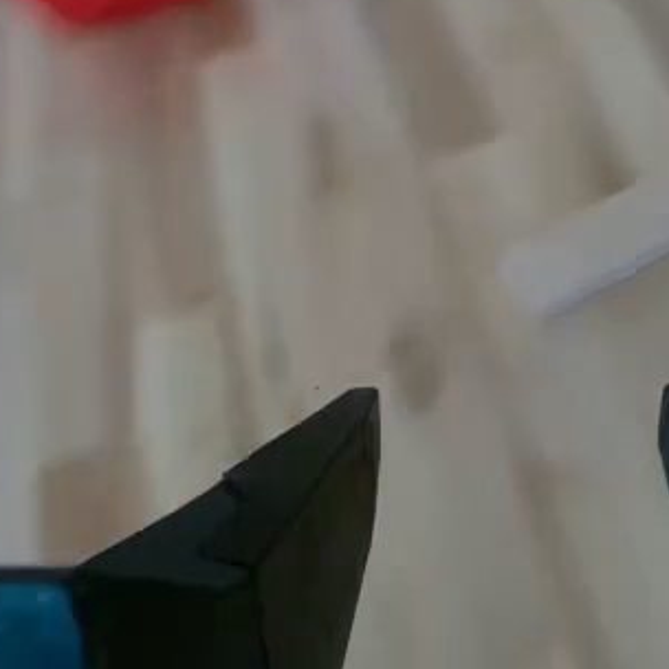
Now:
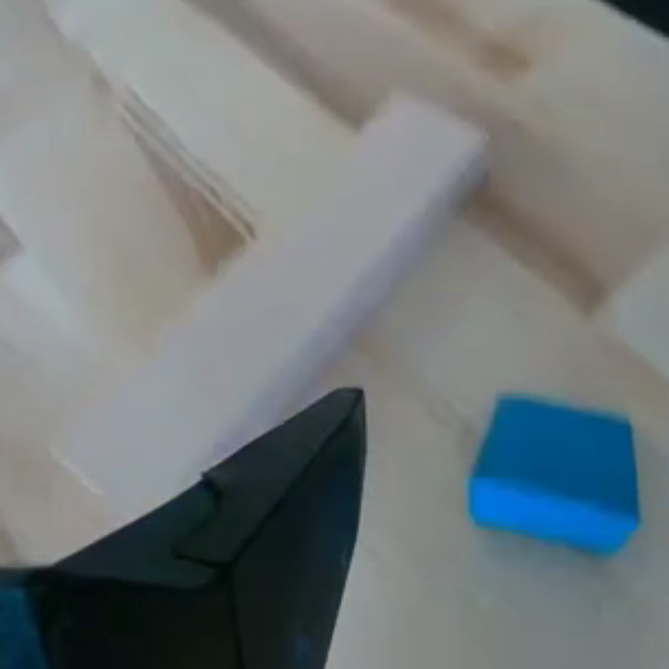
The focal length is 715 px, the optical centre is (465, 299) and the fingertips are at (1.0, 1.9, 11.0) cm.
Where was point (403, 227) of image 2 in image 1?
out of view
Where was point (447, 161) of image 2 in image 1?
out of view
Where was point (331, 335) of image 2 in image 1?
[636, 264]
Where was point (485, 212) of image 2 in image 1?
out of view
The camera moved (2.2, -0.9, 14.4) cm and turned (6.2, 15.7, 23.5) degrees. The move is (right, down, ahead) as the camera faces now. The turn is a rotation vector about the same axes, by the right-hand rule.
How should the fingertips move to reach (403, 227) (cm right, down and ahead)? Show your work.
Match in image 1: out of view, so can't triangulate
Estimated depth ~ 17.7 cm
Right of the camera = (x - centre x) * depth / focal length = (403 - 465) * 17.7 / 715 = -1.5 cm
Down from the camera = (y - centre y) * depth / focal length = (227 - 299) * 17.7 / 715 = -1.8 cm
Offset = (right, down, depth) - fingertips = (-1.5, -1.8, 17.7) - (1.0, 1.9, 11.0) = (-2.5, -3.7, 6.7) cm
Between the fingers? no
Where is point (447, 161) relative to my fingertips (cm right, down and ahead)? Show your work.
Match in image 1: out of view, so can't triangulate
Estimated depth ~ 18.7 cm
Right of the camera = (x - centre x) * depth / focal length = (447 - 465) * 18.7 / 715 = -0.5 cm
Down from the camera = (y - centre y) * depth / focal length = (161 - 299) * 18.7 / 715 = -3.6 cm
Offset = (right, down, depth) - fingertips = (-0.5, -3.6, 18.7) - (1.0, 1.9, 11.0) = (-1.5, -5.5, 7.7) cm
Between the fingers? no
